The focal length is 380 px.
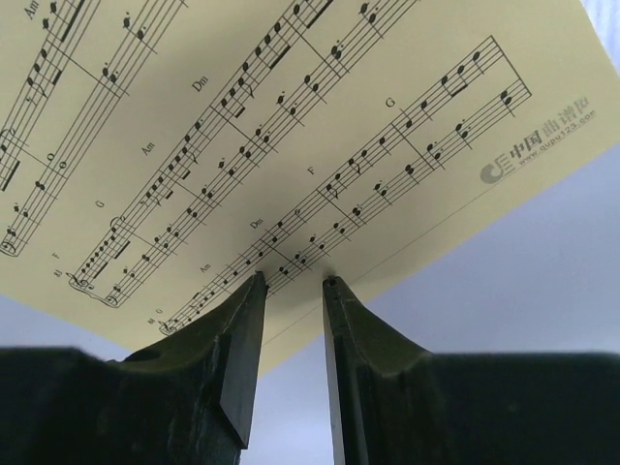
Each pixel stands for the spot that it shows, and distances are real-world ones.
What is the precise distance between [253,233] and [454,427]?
121mm

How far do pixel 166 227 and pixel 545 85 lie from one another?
0.138m

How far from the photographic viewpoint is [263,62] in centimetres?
11.4

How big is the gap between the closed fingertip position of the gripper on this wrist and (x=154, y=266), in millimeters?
61

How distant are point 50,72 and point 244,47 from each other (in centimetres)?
6.3

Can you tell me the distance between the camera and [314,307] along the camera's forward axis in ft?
0.545

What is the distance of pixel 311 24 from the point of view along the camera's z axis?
0.108 meters

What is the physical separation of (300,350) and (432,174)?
0.103 metres

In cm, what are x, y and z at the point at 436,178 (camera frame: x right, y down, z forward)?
(4.2, -2.0, 13.0)

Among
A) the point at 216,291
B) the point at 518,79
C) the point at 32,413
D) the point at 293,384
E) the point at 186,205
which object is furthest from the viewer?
the point at 293,384

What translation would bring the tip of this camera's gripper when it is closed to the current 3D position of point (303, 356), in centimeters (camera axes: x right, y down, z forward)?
(0.2, 3.9, 3.4)

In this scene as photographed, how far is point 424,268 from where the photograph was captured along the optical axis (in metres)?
0.150

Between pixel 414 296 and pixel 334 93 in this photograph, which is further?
pixel 414 296

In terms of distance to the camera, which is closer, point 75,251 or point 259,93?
point 259,93

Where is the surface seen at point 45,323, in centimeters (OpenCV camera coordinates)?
(-12.8, 4.1, 17.9)

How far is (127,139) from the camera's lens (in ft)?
0.423

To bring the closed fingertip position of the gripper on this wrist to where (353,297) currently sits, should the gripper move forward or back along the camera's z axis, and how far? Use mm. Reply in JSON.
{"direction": "back", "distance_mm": 34}

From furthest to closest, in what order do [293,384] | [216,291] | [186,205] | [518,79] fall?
[293,384]
[216,291]
[186,205]
[518,79]

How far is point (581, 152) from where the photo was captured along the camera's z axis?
12.1cm

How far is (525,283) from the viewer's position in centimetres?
14.9

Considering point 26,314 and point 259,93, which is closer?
point 259,93

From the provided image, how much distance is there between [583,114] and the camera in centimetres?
11.5

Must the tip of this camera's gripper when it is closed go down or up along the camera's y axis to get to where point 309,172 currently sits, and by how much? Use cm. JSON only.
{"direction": "up", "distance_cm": 4.1}

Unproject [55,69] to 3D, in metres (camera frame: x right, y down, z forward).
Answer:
(-0.081, -0.053, 0.118)

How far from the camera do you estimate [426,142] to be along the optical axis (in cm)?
12.3

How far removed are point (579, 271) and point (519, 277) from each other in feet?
0.072

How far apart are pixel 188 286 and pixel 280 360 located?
59mm
